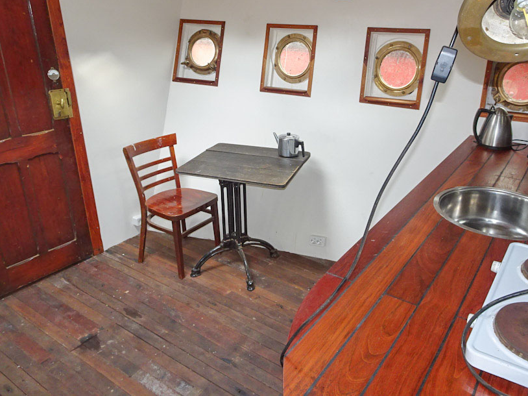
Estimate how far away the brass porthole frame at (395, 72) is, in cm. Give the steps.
Edge pixels: (397, 40), (397, 96)
Real size ≈ 33.6 cm
Size in pixels = 96 - 40 = 56 px
Focal length ≈ 420 px
Depth = focal length * real size / size in pixels = 420 * 33.6 / 56 = 252.0 cm
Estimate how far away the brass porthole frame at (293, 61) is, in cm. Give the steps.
Edge pixels: (293, 33), (293, 84)
Real size ≈ 33.4 cm
Size in pixels = 84 - 33 = 51 px
Depth = focal length * real size / size in pixels = 420 * 33.4 / 51 = 275.1 cm
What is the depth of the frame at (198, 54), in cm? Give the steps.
Edge pixels: (210, 29), (196, 73)
Real size ≈ 32.8 cm
Size in pixels = sqrt((210 - 196)^2 + (73 - 29)^2) = 46 px
Depth = focal length * real size / size in pixels = 420 * 32.8 / 46 = 299.5 cm
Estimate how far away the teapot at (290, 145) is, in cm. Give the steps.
Edge pixels: (273, 132), (304, 156)
Real size ≈ 23.9 cm
Size in pixels = sqrt((304 - 273)^2 + (156 - 132)^2) = 39 px
Depth = focal length * real size / size in pixels = 420 * 23.9 / 39 = 257.4 cm
